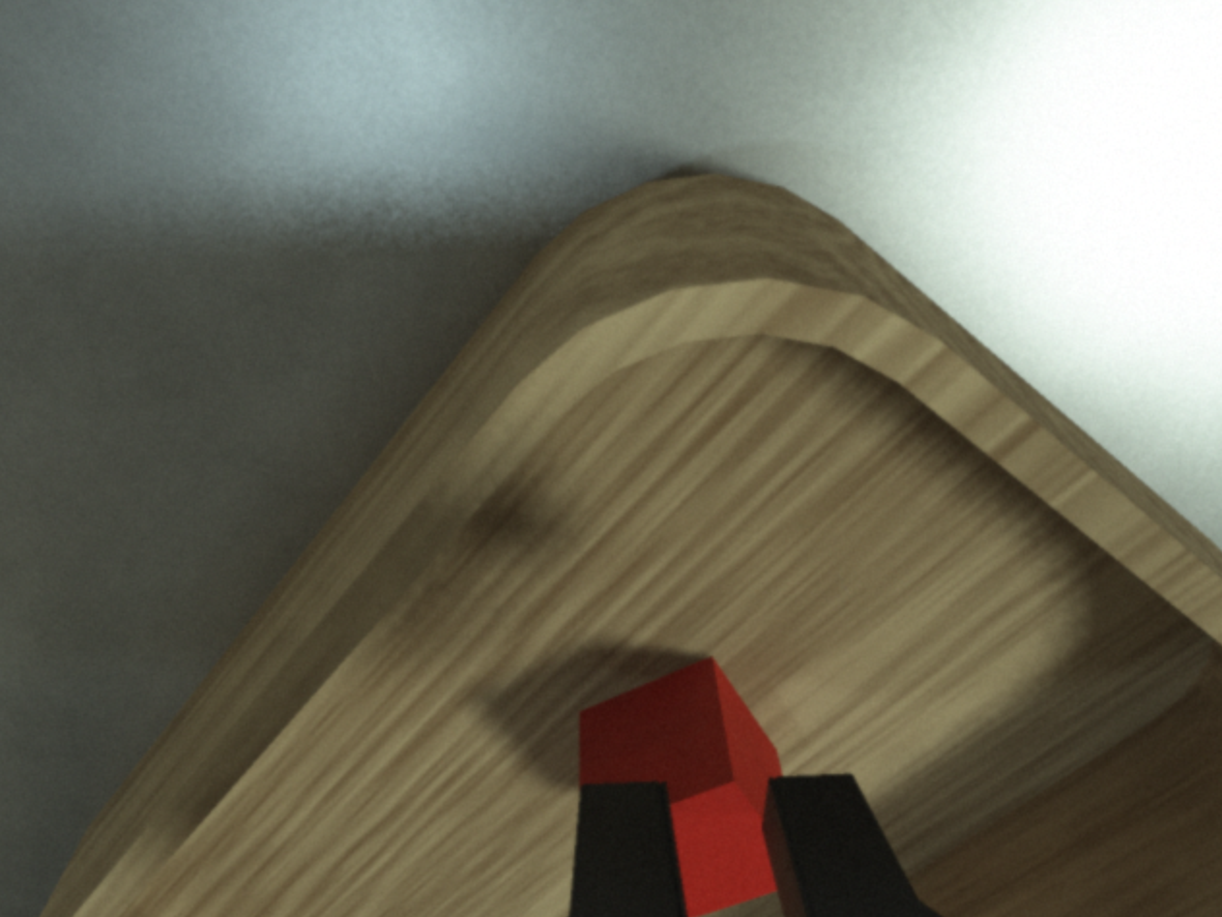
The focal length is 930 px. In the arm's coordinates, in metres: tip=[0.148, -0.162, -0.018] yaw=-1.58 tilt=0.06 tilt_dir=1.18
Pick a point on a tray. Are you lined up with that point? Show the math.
Tray: at (671, 556)
Where the gripper would land: (680, 569)
Error right in the picture ≈ -0.001 m
Error up in the picture ≈ 0.003 m
Picture right, in the arm's axes = (cos(yaw), sin(yaw)) = (cos(-1.58), sin(-1.58)) = (-0.009, -1.000)
Picture up, in the arm's axes = (-sin(yaw), cos(yaw)) = (1.000, -0.009)
Move = error right × picture right + error up × picture up = -0.001 × (-0.009, -1.000) + 0.003 × (1.000, -0.009) = (0.003, 0.001) m
Target = tip + move = (0.148, -0.162) + (0.003, 0.001) = (0.151, -0.161) m
Length of the move = √(0.003² + 0.001²) = 0.003 m
Lined up (within 0.02 m)? 0.003 < 0.02, so yes
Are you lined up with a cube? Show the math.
Cube: at (700, 770)
Where the gripper would land: (680, 569)
Error right in the picture ≈ 0.002 m
Error up in the picture ≈ -0.021 m
Picture right, in the arm's axes = (cos(yaw), sin(yaw)) = (cos(-1.58), sin(-1.58)) = (-0.009, -1.000)
Picture up, in the arm's axes = (-sin(yaw), cos(yaw)) = (1.000, -0.009)
Move = error right × picture right + error up × picture up = 0.002 × (-0.009, -1.000) + (-0.021) × (1.000, -0.009) = (-0.021, -0.002) m
Target = tip + move = (0.148, -0.162) + (-0.021, -0.002) = (0.127, -0.164) m
Length of the move = √((-0.021)² + (-0.002)²) = 0.021 m
Lined up (within 0.02 m)? 0.021 ≥ 0.02, so no
